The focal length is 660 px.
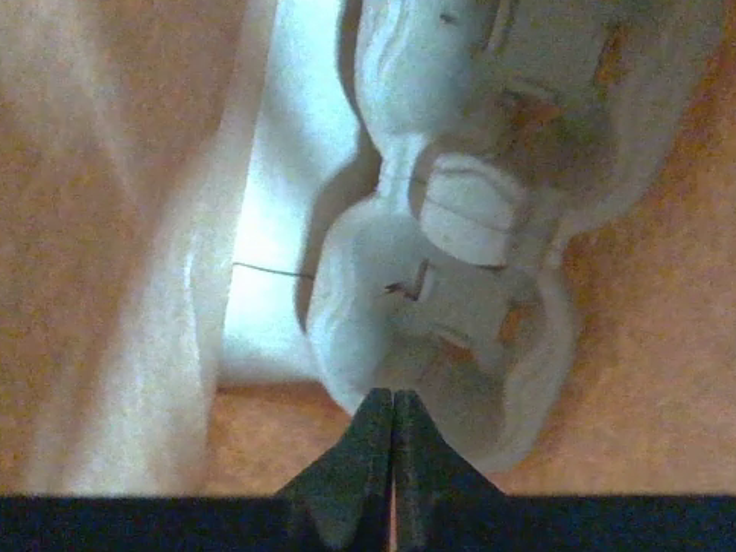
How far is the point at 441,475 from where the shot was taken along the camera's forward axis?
0.089m

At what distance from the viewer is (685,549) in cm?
3.0

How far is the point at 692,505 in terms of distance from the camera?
32 mm

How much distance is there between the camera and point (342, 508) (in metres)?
0.077

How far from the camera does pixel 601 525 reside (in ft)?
0.104

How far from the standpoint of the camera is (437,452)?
0.098 m

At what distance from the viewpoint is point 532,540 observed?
0.031m

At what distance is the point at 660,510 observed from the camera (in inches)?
1.27

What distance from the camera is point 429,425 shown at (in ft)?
0.374
